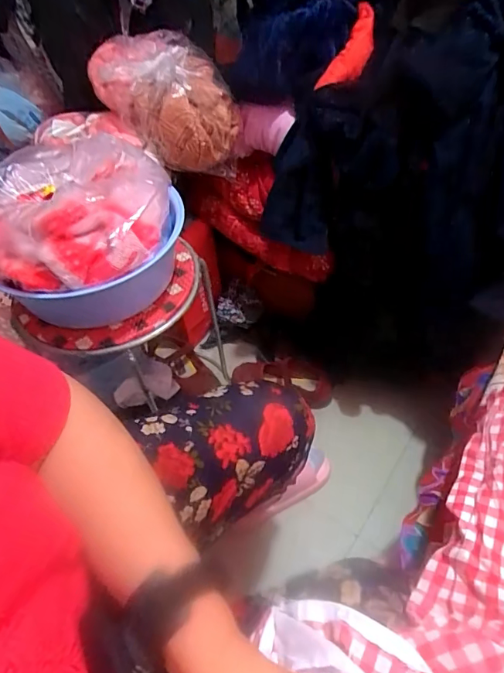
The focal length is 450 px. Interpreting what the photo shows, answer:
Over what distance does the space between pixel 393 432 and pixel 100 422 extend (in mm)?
772

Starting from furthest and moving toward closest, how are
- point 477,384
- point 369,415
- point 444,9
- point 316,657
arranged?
1. point 369,415
2. point 477,384
3. point 444,9
4. point 316,657

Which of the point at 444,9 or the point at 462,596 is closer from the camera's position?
the point at 462,596

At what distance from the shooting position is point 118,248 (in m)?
0.534

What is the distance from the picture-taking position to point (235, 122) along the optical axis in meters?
0.752

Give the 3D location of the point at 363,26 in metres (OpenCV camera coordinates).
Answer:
(0.163, -0.452, 0.652)

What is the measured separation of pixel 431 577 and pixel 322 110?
62.6 cm

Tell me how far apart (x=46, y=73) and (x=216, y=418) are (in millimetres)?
947

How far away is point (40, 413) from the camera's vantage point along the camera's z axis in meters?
0.316

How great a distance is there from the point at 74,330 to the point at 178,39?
0.489 meters

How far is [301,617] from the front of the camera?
341 millimetres

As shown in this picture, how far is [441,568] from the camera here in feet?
1.317

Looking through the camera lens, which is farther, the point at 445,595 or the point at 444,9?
the point at 444,9

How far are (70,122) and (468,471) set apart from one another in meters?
0.776

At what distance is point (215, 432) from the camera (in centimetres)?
47.9

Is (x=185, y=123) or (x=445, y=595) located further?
(x=185, y=123)

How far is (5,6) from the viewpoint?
3.169ft

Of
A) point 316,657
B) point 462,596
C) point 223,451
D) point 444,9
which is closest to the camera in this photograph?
point 316,657

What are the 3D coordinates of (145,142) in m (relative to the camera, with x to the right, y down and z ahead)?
(-0.176, -0.321, 0.740)

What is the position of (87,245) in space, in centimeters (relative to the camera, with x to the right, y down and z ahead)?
(-19.4, -10.7, 52.8)

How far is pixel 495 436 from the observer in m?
0.471

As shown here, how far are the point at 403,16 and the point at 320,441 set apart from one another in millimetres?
783

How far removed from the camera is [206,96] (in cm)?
71.6
